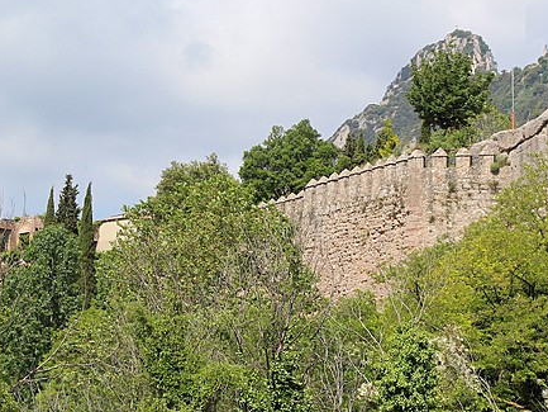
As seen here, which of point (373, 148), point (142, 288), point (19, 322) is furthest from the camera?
point (373, 148)

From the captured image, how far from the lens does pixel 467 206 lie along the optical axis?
3484cm

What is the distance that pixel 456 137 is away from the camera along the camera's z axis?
44226mm

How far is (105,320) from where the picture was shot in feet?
90.1

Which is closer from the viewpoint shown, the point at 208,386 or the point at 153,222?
the point at 208,386

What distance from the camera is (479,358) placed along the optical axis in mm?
23974

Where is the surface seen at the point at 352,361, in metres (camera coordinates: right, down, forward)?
(1.77, 3.51, 24.45)

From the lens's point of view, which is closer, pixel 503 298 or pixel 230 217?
pixel 503 298

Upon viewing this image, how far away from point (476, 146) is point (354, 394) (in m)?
15.1

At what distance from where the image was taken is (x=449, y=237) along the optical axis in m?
34.5

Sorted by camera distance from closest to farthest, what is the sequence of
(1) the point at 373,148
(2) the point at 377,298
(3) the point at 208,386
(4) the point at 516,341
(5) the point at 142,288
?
(3) the point at 208,386 < (4) the point at 516,341 < (5) the point at 142,288 < (2) the point at 377,298 < (1) the point at 373,148

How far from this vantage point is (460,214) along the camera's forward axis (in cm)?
3485

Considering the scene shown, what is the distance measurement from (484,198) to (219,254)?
971 cm

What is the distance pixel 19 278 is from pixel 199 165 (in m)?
14.4

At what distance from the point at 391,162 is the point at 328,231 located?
353 cm

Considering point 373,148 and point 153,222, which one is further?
point 373,148

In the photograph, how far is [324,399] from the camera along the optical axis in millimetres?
22934

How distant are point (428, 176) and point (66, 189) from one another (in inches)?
998

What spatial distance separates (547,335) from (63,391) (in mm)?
11444

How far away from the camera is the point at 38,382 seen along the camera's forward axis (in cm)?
3607

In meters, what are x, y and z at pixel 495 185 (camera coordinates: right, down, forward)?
(7.13, -0.66, 34.88)

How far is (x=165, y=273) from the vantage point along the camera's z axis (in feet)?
96.9

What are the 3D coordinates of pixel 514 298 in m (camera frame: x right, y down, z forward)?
(5.40, 2.07, 24.21)
